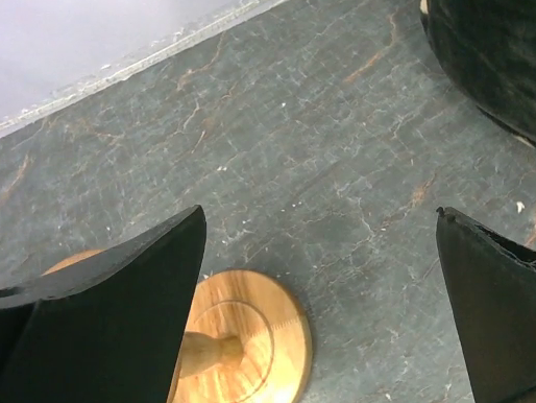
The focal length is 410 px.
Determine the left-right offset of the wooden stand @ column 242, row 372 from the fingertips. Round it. It comes to 3 in left.
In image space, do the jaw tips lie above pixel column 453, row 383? Yes.
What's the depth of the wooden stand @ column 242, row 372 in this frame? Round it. Roughly 15 in.
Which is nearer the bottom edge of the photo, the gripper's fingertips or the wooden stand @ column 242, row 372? The wooden stand @ column 242, row 372 is nearer the bottom of the photo than the gripper's fingertips.
